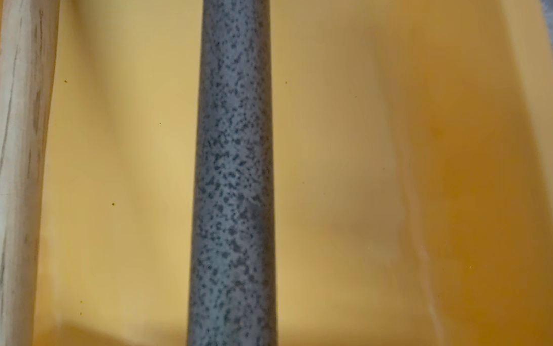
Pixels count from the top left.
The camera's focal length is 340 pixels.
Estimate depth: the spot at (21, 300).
It's 119 millimetres away.
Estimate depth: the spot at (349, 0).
It's 177 millimetres away.
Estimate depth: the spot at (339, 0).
It's 178 millimetres away.
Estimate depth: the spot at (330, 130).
It's 167 millimetres away.
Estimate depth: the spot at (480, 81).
It's 111 millimetres away.
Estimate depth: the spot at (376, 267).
It's 153 millimetres away.
